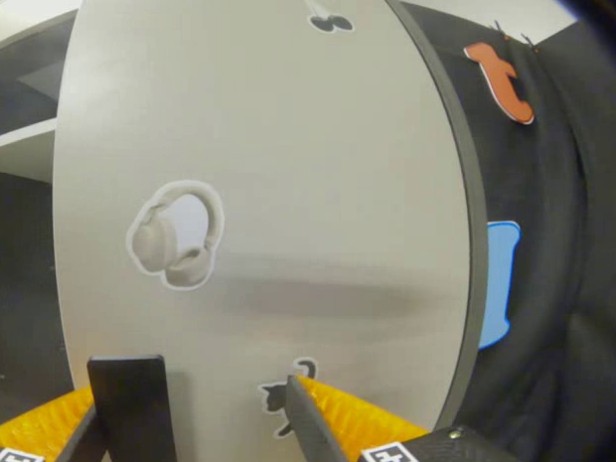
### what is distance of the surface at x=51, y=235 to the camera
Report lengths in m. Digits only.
0.380

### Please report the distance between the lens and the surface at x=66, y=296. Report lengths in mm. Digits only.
140

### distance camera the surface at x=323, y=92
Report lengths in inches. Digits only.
7.3

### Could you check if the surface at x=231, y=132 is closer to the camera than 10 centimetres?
no

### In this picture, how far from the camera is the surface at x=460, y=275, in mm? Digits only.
201

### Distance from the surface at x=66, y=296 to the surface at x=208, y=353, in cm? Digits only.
9.3

